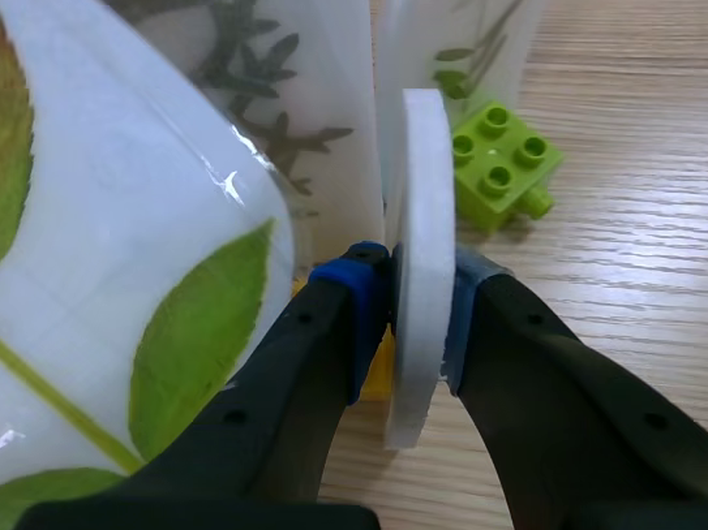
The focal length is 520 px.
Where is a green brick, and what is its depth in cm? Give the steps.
Location: (506, 162)
Edge pixels: (465, 217), (533, 130)
Apparent size = √((533 − 465)² + (217 − 130)²) = 110 px
Physical size ≈ 3.5 cm
Distance = focal length × physical size / apparent size = 520 × 3.5 / 110 = 16.5 cm
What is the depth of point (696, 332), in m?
0.156
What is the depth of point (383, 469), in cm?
14.9
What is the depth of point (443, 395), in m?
0.156
